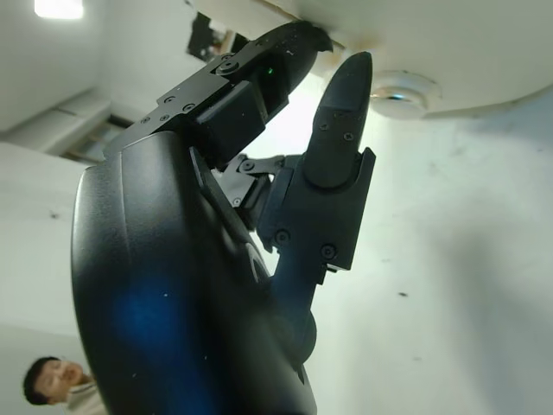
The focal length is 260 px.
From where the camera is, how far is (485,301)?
0.118 metres

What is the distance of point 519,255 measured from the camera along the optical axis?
110mm

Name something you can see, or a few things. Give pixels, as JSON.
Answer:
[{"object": "person", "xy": [52, 386]}, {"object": "round white knob", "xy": [404, 91]}]
